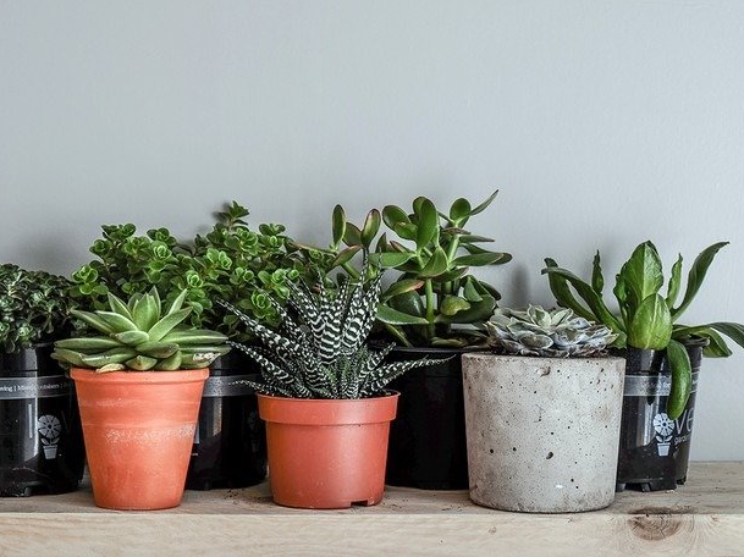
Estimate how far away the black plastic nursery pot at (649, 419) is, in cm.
120.1
